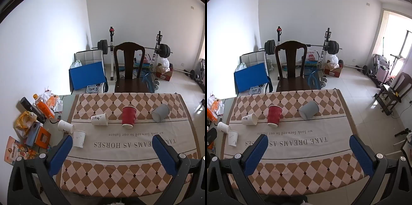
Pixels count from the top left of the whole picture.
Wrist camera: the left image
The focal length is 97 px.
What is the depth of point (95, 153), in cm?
47.8
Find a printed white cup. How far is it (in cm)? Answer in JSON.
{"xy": [99, 119], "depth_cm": 54.1}
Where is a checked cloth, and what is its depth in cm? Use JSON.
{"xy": [111, 173], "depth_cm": 40.6}
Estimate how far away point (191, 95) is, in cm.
168.4
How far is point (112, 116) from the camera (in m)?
0.621
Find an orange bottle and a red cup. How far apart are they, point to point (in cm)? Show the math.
Orange bottle: pixel (44, 109), depth ~ 52.4 cm
Red cup: pixel (128, 117), depth ~ 53.6 cm
Offset in the image plane ~ 54.1 cm
Depth offset = 53.6 - 52.4 = 1.2 cm
Total distance = sqrt(offset in the image plane**2 + depth offset**2) = sqrt(54.1**2 + 1.2**2) = 54.1 cm
